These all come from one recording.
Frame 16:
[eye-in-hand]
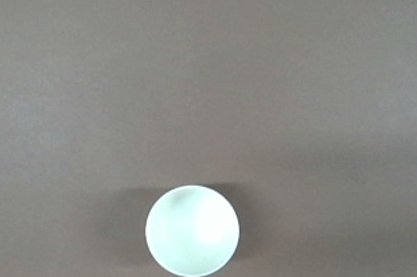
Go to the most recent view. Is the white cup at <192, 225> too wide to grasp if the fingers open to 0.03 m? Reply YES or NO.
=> YES
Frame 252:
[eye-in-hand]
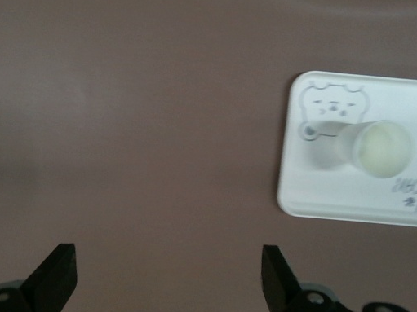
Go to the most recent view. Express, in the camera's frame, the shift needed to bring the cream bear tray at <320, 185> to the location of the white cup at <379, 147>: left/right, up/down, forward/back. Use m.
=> right by 0.069 m / up by 0.060 m / back by 0.035 m
